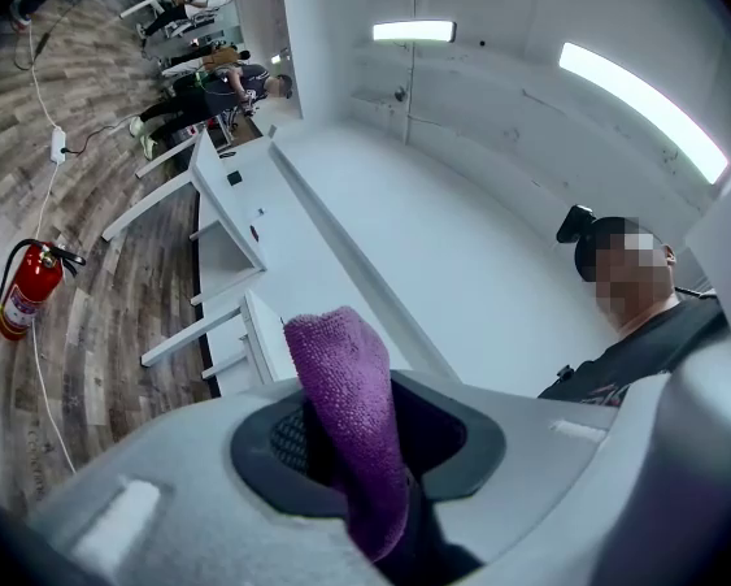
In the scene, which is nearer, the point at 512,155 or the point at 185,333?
the point at 185,333

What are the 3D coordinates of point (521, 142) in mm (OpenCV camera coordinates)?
(1488, -1386, 1258)

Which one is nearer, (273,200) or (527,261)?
(527,261)

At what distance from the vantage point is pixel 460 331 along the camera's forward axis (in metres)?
1.121

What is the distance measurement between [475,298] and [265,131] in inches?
157.29

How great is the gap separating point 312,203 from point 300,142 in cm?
145.3

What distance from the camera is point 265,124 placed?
2.656 m

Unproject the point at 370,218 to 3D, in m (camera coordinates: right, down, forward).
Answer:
(0.045, -0.616, 1.562)

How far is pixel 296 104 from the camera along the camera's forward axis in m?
2.479

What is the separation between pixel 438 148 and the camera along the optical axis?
192.4 cm

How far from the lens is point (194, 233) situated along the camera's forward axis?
1733 mm

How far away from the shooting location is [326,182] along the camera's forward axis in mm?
1819

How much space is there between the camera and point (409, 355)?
1173mm

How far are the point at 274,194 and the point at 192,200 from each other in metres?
1.336

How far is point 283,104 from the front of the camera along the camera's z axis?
10.051 feet

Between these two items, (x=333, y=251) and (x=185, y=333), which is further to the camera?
(x=333, y=251)

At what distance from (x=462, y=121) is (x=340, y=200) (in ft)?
5.414

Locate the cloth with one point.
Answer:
[347, 417]
